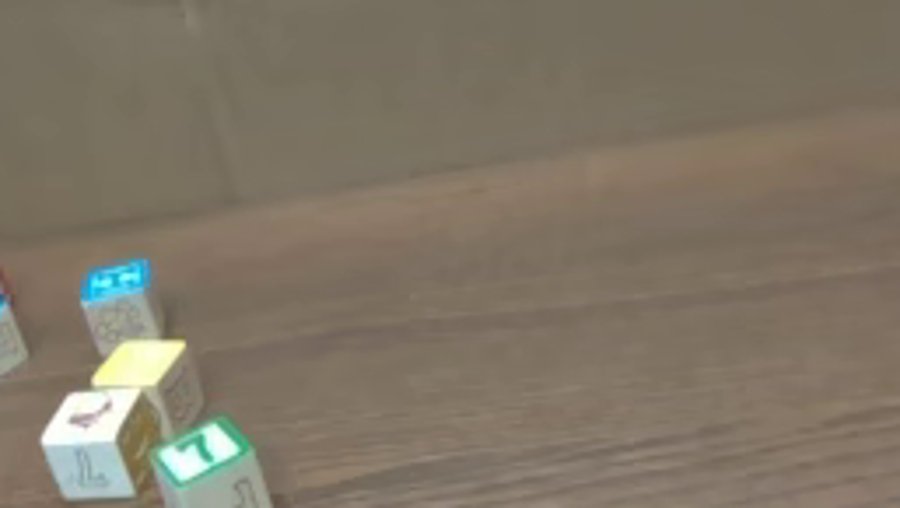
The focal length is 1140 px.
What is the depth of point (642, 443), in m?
0.395
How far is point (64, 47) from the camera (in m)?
0.623
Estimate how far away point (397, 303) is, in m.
0.519
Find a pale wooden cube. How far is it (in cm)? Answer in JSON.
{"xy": [211, 471], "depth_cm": 38.2}
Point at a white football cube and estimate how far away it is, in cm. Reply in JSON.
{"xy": [103, 432], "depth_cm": 41.6}
